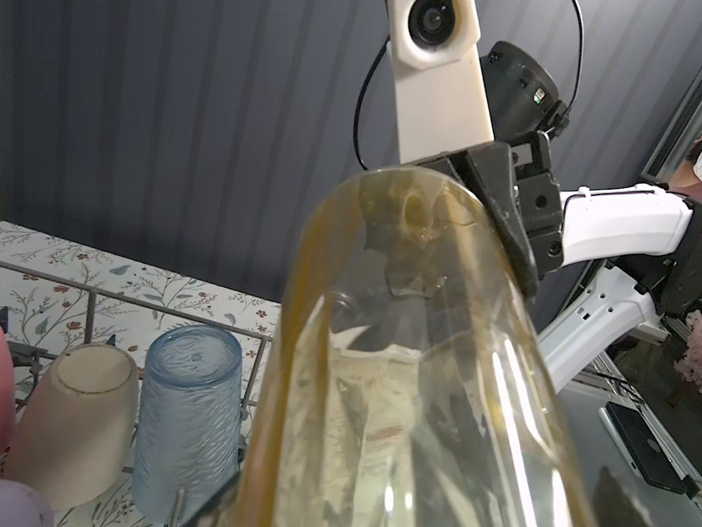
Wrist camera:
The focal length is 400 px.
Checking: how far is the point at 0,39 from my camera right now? 25.4 in
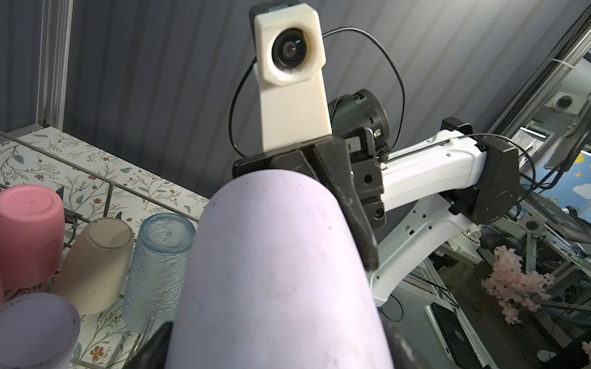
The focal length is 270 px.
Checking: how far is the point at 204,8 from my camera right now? 21.9 in
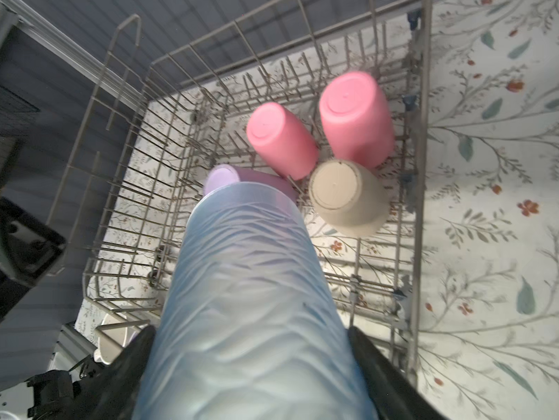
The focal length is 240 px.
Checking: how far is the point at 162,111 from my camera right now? 28.5 in
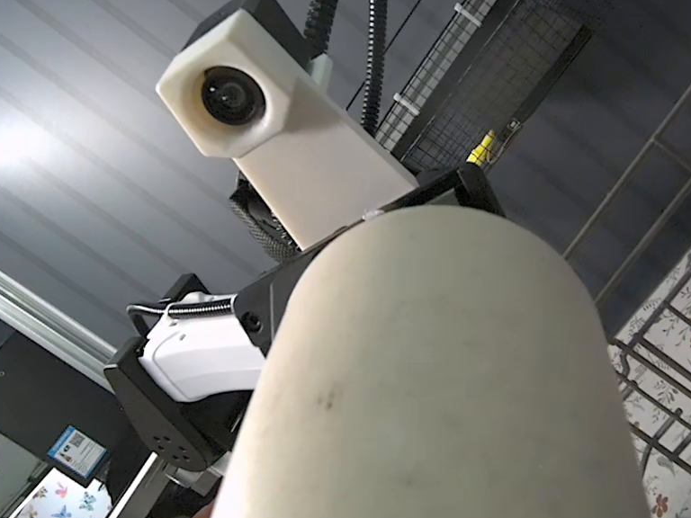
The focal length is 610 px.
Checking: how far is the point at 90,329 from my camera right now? 36.4 in
